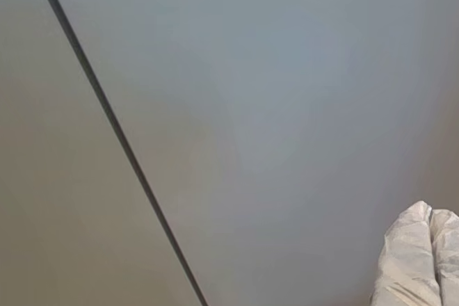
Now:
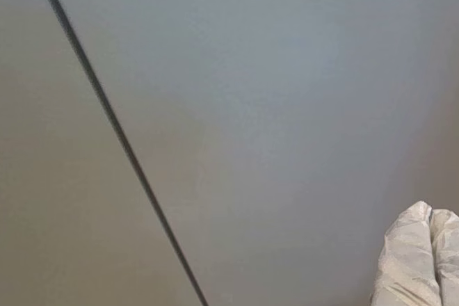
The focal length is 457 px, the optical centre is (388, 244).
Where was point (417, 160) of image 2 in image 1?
[417, 160]
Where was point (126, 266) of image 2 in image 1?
[125, 265]
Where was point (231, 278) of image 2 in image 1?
[230, 278]
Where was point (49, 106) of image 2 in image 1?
[48, 105]
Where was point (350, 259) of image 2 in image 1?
[350, 259]
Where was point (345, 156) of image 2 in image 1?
[345, 156]
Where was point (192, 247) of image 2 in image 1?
[192, 246]
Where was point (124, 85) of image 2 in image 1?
[124, 84]
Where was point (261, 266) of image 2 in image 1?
[261, 265]
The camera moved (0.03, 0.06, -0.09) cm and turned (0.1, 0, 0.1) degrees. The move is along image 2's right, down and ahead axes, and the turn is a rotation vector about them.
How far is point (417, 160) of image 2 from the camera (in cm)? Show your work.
Match in image 1: (417, 160)
Lens distortion: small
Corrected for the turn = (417, 160) rotated by (-0.1, 0, -0.1) degrees = (417, 161)
Disparity in y = 161 - 160 = 1 px, too small to triangulate
Estimated depth ≈ 38.9 cm
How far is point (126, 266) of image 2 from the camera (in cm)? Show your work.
Match in image 1: (125, 265)
Lens distortion: small
Corrected for the turn = (125, 265) rotated by (-0.1, 0, -0.1) degrees = (125, 266)
Disparity in x = 125 - 126 = -1 px, too small to triangulate
Estimated depth ≈ 33.4 cm
